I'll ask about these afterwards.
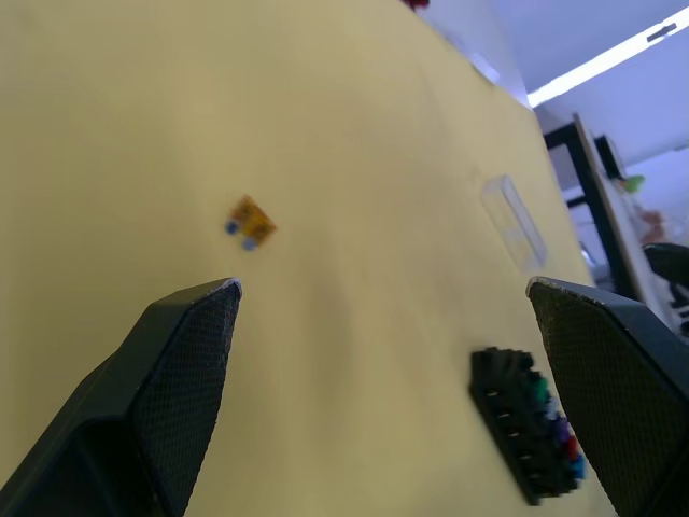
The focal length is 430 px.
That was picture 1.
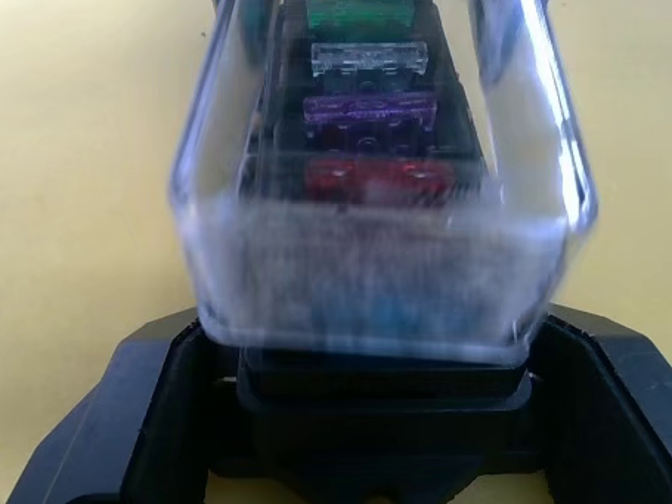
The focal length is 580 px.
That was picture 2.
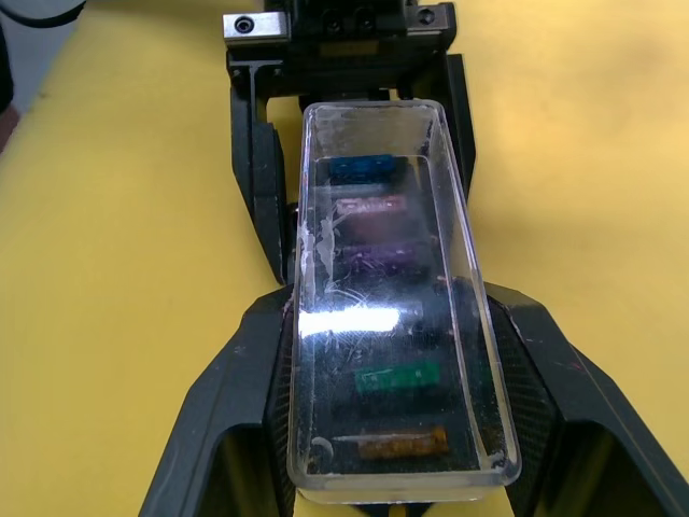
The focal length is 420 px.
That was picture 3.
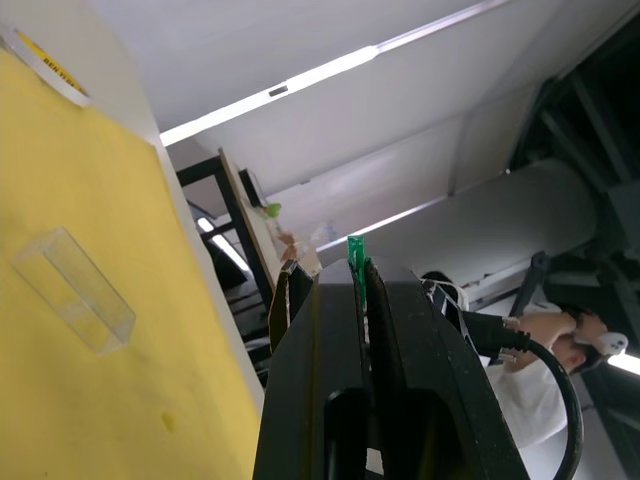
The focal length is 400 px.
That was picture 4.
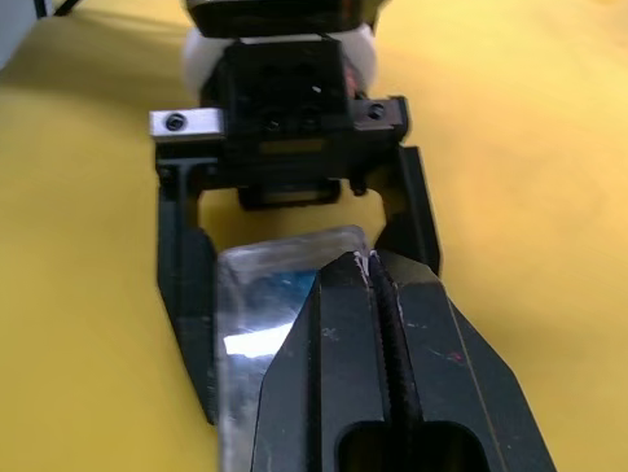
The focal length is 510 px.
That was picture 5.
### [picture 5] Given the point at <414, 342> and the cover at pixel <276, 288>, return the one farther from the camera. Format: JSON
{"estimate": "cover at pixel <276, 288>"}

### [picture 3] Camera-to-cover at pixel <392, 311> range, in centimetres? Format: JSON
{"estimate_cm": 9.2}

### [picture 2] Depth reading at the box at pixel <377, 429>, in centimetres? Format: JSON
{"estimate_cm": 7.4}

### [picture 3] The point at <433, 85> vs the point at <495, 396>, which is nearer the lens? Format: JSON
{"estimate": "point at <495, 396>"}

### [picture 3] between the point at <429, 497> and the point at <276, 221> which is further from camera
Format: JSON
{"estimate": "point at <276, 221>"}

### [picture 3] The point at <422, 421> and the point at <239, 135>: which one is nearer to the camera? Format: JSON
{"estimate": "point at <422, 421>"}

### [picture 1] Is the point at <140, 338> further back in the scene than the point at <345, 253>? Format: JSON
{"estimate": false}

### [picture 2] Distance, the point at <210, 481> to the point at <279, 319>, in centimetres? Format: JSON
{"estimate_cm": 3.8}

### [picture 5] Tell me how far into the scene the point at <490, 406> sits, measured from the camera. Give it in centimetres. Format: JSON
{"estimate_cm": 6.2}

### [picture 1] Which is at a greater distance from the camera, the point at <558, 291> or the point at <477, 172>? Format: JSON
{"estimate": "point at <477, 172>"}

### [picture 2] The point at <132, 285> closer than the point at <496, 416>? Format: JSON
{"estimate": false}

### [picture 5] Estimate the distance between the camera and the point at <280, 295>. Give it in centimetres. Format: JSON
{"estimate_cm": 12.1}

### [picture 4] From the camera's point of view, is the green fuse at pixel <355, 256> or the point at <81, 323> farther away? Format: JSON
{"estimate": "point at <81, 323>"}

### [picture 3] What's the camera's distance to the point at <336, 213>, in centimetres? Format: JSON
{"estimate_cm": 11.0}

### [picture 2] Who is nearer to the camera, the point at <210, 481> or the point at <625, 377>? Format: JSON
{"estimate": "point at <625, 377>"}

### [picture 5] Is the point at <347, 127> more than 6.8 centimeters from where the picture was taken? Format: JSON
{"estimate": true}

